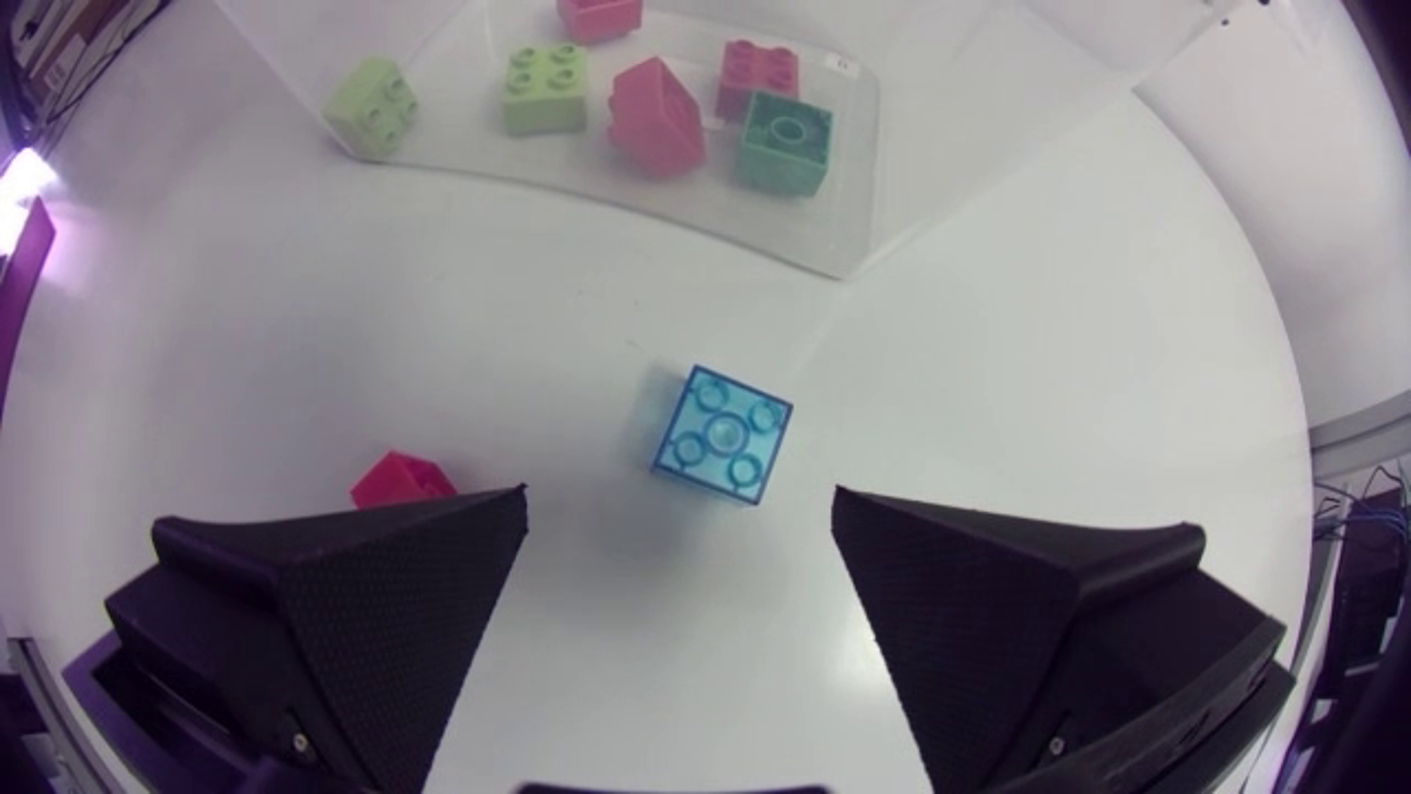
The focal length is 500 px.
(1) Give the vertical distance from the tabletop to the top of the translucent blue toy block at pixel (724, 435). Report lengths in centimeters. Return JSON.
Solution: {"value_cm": 2.0}
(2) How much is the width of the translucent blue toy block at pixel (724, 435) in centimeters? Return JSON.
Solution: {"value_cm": 3.1}
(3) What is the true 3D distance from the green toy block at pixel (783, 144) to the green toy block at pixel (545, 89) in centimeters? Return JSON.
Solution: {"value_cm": 6.5}
